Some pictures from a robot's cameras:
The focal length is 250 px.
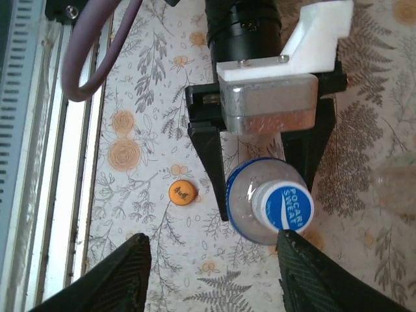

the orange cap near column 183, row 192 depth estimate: 0.286 m
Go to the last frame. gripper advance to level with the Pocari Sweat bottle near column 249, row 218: 0.058 m
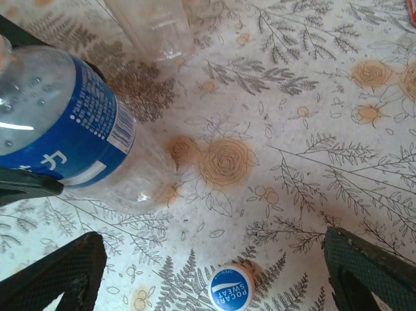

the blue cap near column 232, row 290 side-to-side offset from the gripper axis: right by 0.013 m
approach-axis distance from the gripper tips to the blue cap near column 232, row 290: 0.034 m
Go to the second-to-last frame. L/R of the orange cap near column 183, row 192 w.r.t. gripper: left
